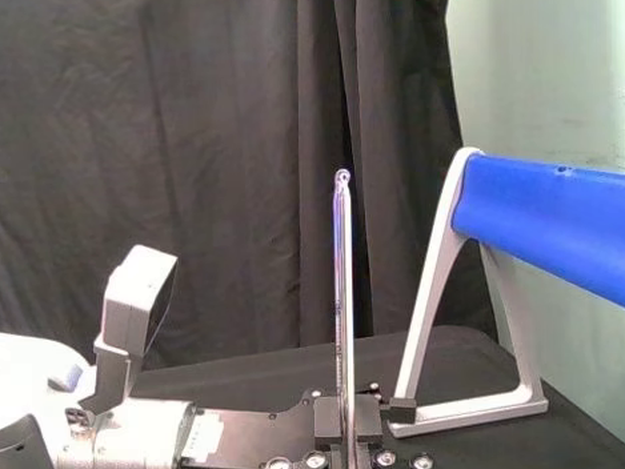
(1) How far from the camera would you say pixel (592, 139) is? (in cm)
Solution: 85.2 centimeters
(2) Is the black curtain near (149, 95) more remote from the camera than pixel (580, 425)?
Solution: Yep
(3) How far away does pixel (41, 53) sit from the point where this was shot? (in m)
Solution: 1.232 meters
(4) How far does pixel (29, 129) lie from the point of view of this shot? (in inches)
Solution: 50.4 inches
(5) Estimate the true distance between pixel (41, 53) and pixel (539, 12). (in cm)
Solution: 109.7 centimeters
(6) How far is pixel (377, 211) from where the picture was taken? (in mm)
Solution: 922 millimeters
